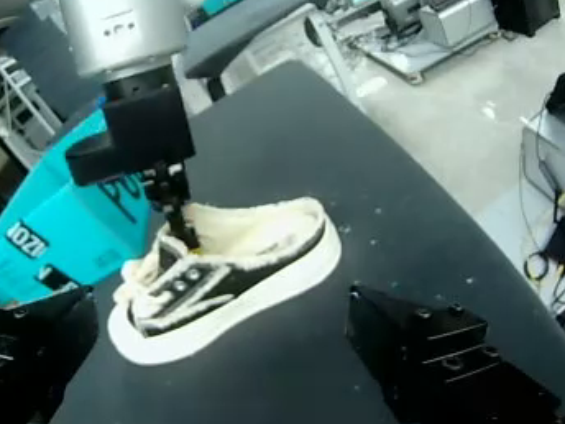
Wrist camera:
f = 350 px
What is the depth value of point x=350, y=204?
I'd say 37.3cm.
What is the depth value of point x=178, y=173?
I'd say 27.1cm.
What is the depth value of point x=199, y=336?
I'd say 32.1cm.
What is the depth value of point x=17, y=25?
I'd say 126.9cm.
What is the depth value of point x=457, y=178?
I'd say 121.7cm.
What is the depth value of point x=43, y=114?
I'd say 317.3cm.
